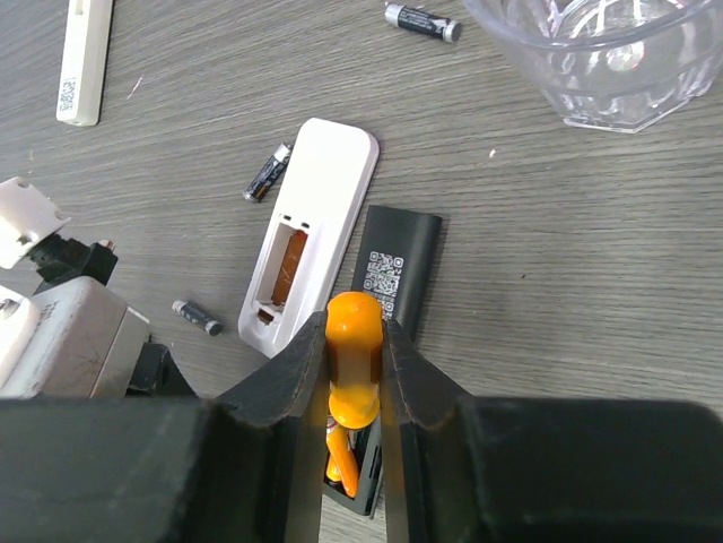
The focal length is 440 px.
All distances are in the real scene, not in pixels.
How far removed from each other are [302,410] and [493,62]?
0.629 ft

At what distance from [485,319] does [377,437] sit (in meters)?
0.076

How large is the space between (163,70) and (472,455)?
38.8cm

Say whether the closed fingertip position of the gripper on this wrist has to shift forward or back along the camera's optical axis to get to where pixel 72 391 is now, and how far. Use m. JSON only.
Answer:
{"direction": "back", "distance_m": 0.043}

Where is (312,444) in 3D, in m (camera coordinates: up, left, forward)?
(-0.032, 0.009, 0.081)

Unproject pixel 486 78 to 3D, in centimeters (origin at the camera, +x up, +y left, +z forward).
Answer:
(9.0, -5.7, 20.5)

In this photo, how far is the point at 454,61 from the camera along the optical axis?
8.41 inches

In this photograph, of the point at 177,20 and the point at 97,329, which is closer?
the point at 97,329

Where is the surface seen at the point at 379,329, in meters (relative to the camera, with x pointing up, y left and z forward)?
(-0.016, -0.004, 0.120)

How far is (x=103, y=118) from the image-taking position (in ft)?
1.256

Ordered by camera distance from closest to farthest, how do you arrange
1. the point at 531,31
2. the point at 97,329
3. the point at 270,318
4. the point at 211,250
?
the point at 97,329 → the point at 531,31 → the point at 270,318 → the point at 211,250

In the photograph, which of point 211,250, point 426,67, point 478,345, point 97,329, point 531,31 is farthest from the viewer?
point 211,250

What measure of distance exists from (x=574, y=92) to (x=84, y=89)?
1.293ft

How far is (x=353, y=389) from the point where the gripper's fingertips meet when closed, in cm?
2.6

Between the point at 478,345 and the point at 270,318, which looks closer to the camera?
the point at 478,345

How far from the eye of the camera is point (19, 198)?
0.124m

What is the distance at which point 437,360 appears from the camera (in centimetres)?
20.9

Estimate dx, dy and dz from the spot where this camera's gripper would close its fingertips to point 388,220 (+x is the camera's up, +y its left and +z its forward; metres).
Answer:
(0.042, -0.015, 0.062)

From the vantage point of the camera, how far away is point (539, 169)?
0.623 feet

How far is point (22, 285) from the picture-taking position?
44.6 centimetres

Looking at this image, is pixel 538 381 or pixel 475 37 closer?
pixel 538 381

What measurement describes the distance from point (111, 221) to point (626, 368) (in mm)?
376

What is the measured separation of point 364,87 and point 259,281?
121 millimetres

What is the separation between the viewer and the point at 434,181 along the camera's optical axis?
0.707ft

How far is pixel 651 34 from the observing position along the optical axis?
9.7cm

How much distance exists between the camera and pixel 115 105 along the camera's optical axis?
0.373 meters

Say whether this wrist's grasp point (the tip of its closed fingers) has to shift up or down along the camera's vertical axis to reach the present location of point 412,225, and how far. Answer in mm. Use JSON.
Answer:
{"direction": "up", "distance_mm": 39}
